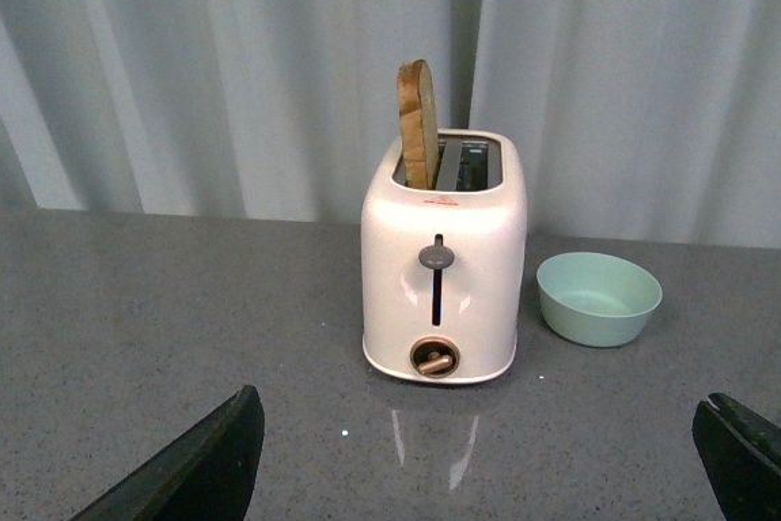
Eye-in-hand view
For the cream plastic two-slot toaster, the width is 12 centimetres.
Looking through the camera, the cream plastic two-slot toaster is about 37 centimetres away.
